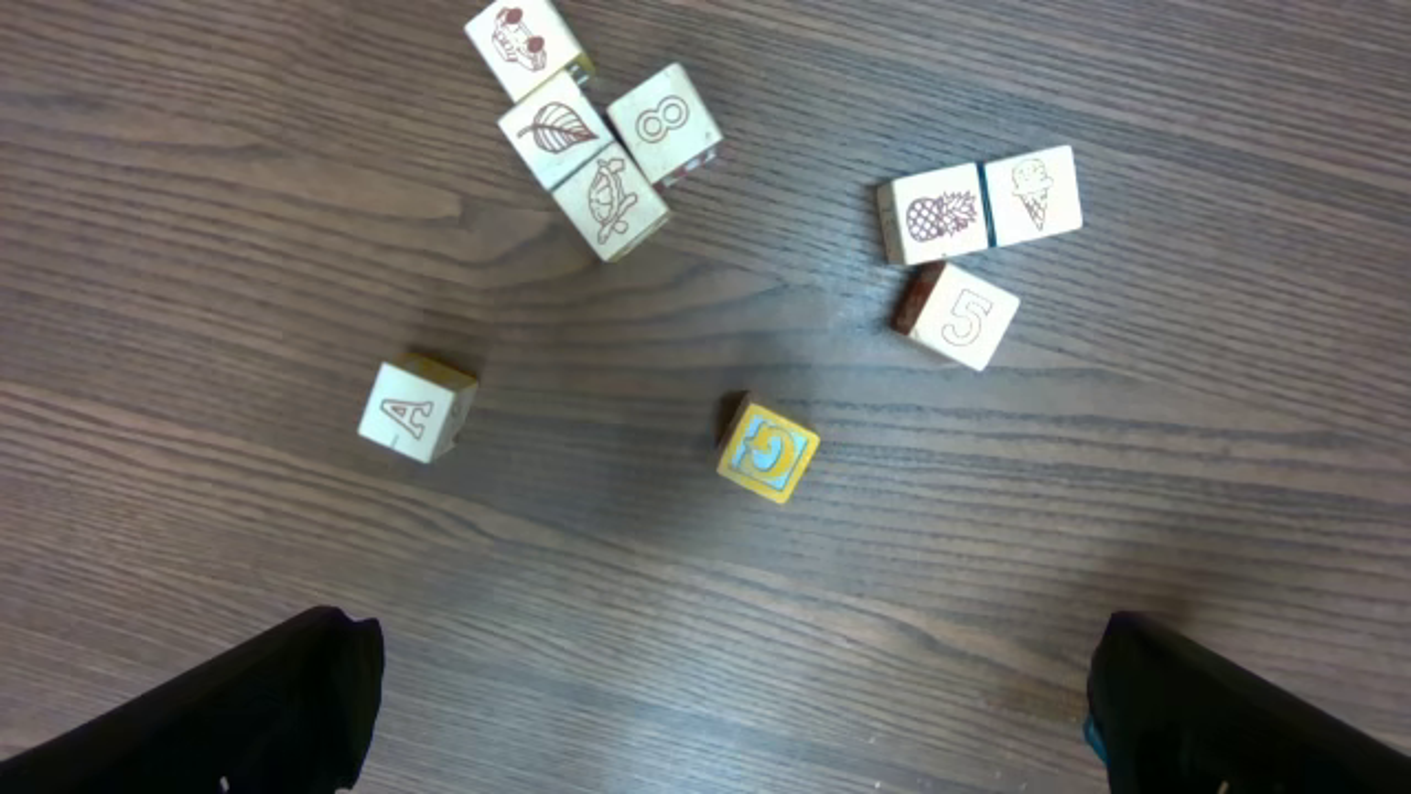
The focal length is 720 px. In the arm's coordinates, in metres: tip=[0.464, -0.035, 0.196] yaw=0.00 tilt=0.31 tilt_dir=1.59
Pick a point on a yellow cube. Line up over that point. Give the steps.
Yellow cube: at (772, 444)
Going straight down, the gripper lands at: (710, 408)
Offset right in the picture ≈ 0.023 m
Offset up in the picture ≈ -0.008 m
Picture right, in the arm's axes = (cos(yaw), sin(yaw)) = (cos(0.00), sin(0.00)) = (1.000, 0.000)
Picture up, in the arm's axes = (-sin(yaw), cos(yaw)) = (0.000, 1.000)
Move = offset right · picture right + offset up · picture up = 0.023 · (1.000, 0.000) + (-0.008) · (0.000, 1.000) = (0.023, -0.008) m
Goal = tip + move = (0.464, -0.035) + (0.023, -0.008) = (0.487, -0.043) m
Length of the move = √(0.023² + (-0.008)²) = 0.024 m
Lined up already (within 0.02 m)? 0.024 ≥ 0.02, so no
